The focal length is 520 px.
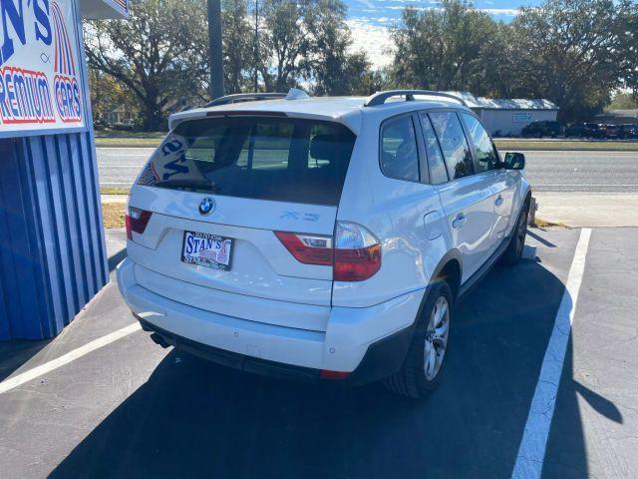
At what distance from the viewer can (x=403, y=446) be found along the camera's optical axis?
9.66ft

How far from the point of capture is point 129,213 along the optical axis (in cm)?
338

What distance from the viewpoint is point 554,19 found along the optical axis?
2008 inches

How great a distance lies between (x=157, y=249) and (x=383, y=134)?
5.03 feet

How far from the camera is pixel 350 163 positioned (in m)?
2.72

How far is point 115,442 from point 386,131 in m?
2.39

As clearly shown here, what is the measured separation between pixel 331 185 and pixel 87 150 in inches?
129

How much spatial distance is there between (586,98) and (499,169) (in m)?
58.3

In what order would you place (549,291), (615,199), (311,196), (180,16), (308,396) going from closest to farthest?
(311,196), (308,396), (549,291), (615,199), (180,16)

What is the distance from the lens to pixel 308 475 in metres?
2.71

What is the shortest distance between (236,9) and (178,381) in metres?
47.0

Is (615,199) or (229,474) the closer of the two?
(229,474)

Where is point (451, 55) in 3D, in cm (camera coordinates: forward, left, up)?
(5703, -1460, 2032)

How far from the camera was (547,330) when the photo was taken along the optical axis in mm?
4477

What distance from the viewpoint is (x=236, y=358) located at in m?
2.87

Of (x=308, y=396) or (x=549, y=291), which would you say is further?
(x=549, y=291)

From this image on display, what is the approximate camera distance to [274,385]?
3570 millimetres

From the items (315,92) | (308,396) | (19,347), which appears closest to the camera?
(308,396)

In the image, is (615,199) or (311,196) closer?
(311,196)

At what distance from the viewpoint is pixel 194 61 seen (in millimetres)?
45094

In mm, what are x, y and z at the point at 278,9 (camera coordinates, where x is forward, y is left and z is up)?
(47500, 3716, 21147)

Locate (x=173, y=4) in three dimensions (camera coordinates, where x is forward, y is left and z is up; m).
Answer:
(42.62, 11.98, 19.39)

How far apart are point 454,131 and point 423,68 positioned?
57.5m
